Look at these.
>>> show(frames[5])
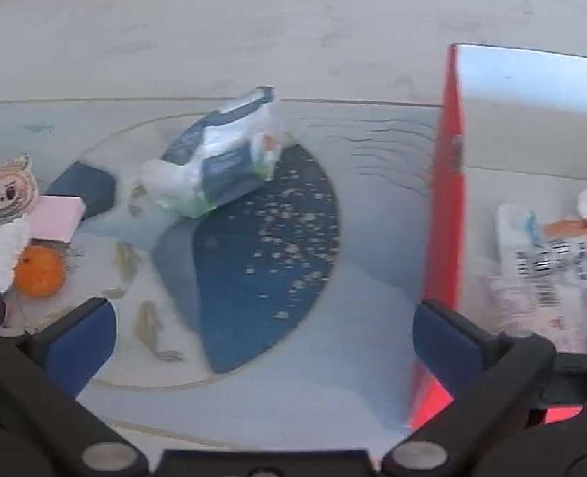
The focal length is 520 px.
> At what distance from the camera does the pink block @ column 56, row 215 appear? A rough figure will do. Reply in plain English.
The camera sees the pink block @ column 56, row 215 at a depth of 38 cm.
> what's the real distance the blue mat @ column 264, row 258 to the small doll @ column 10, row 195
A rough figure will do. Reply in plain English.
A straight line from the blue mat @ column 264, row 258 to the small doll @ column 10, row 195 would be 21 cm long.
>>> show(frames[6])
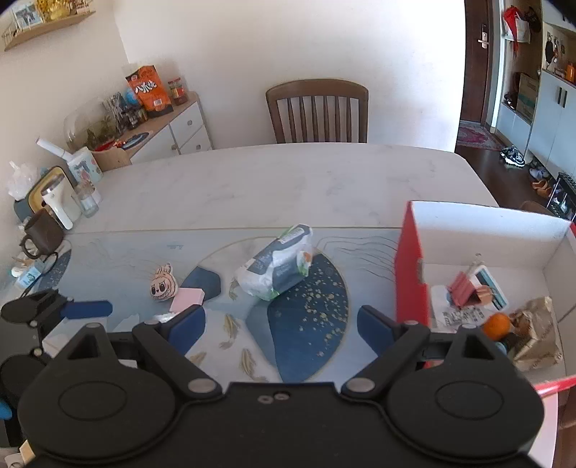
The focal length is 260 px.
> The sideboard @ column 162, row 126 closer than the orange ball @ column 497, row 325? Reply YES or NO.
NO
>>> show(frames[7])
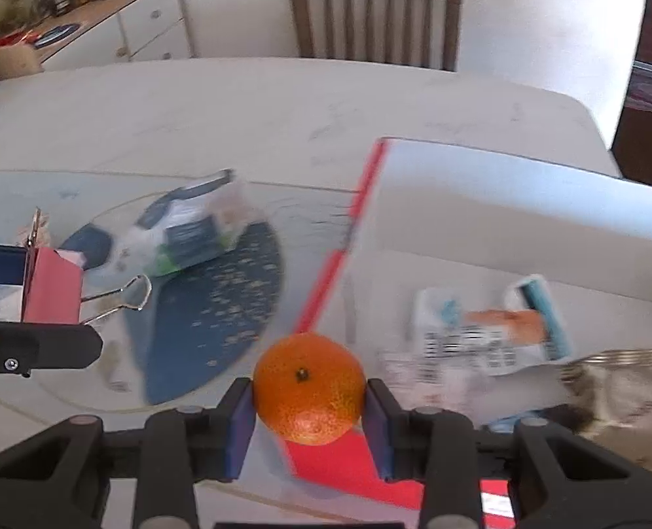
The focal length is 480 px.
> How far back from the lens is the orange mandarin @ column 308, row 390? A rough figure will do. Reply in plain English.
The camera sees the orange mandarin @ column 308, row 390 at a depth of 13 cm.
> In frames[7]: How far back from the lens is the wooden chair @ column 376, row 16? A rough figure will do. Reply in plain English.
The camera sees the wooden chair @ column 376, row 16 at a depth of 116 cm.
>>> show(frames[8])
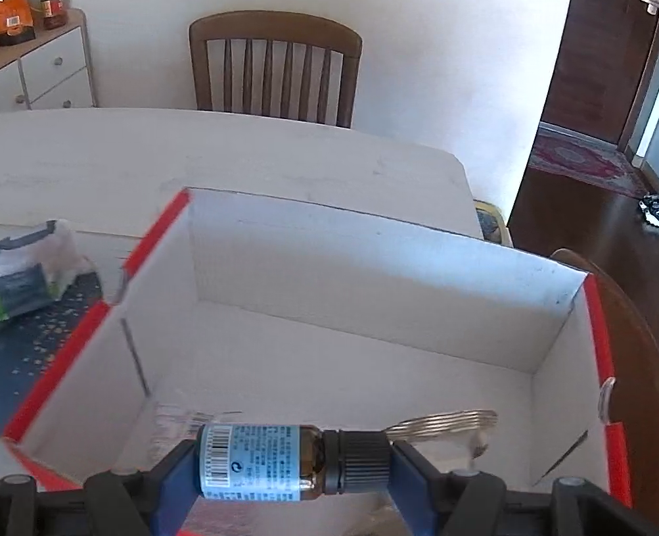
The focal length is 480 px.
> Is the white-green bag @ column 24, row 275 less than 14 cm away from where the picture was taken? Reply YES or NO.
NO
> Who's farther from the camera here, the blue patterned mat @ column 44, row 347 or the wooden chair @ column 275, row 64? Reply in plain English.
Looking at the blue patterned mat @ column 44, row 347 and the wooden chair @ column 275, row 64, the one further back is the wooden chair.
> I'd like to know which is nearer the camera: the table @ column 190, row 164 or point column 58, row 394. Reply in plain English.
Of the table @ column 190, row 164 and point column 58, row 394, the lower depth value goes to point column 58, row 394.
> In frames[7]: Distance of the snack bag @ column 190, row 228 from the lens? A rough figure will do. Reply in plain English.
The estimated depth of the snack bag @ column 190, row 228 from the camera is 38 cm.
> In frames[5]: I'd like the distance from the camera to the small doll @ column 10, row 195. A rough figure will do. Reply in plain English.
The camera depth at the small doll @ column 10, row 195 is 37 cm.
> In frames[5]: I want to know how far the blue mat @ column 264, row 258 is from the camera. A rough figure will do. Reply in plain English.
The blue mat @ column 264, row 258 sits 35 cm from the camera.
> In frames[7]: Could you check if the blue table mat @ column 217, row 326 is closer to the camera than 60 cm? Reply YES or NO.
YES
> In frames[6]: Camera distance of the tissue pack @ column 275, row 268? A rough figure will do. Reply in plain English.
The tissue pack @ column 275, row 268 has a depth from the camera of 32 cm.
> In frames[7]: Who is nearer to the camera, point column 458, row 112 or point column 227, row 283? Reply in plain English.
Between point column 227, row 283 and point column 458, row 112, the nearer to the camera turns out to be point column 227, row 283.
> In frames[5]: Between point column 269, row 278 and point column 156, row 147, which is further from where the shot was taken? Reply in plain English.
Comparing point column 156, row 147 with point column 269, row 278, the object at greater depth is point column 156, row 147.
